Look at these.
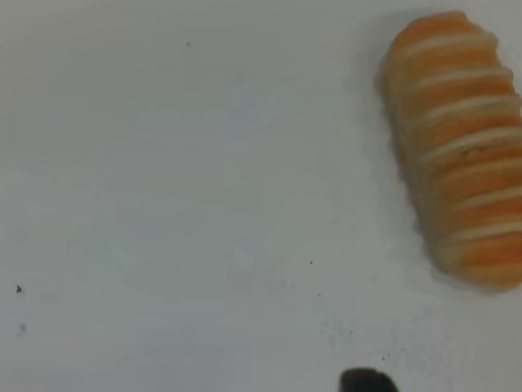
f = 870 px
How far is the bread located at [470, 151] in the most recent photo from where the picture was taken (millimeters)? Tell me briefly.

Estimated at 437 millimeters.

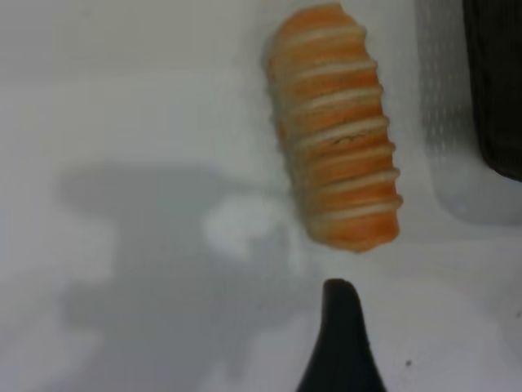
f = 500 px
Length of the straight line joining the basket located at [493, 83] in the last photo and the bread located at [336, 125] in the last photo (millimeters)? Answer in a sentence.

That's roughly 120 millimeters.

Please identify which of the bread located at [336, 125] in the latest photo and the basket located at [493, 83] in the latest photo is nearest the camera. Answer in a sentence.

The bread is closest.

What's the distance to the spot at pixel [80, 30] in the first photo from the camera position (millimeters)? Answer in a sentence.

The spot at pixel [80, 30] in the first photo sits about 491 millimeters away.

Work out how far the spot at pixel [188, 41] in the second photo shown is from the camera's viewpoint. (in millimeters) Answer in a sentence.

I'd say 305 millimeters.

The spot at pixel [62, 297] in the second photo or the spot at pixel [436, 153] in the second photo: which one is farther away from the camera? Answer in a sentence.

That's the spot at pixel [436, 153] in the second photo.

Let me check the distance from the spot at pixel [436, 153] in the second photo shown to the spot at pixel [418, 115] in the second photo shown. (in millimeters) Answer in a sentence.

It's about 28 millimeters.

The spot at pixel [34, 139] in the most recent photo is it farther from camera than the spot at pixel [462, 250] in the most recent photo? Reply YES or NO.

NO

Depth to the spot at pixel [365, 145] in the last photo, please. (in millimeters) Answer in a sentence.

It's roughly 286 millimeters from the lens.

